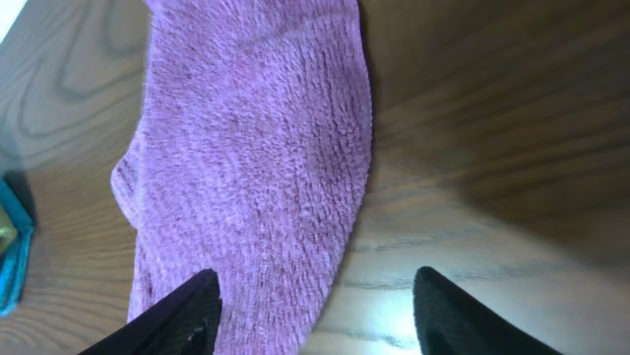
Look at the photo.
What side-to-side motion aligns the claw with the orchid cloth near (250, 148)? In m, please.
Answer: left 0.032 meters
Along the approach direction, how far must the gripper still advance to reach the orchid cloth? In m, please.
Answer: roughly 0.083 meters
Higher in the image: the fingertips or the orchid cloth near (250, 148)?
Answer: the orchid cloth near (250, 148)
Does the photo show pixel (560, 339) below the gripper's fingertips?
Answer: yes
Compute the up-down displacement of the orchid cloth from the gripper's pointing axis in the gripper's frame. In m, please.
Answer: up 0.016 meters
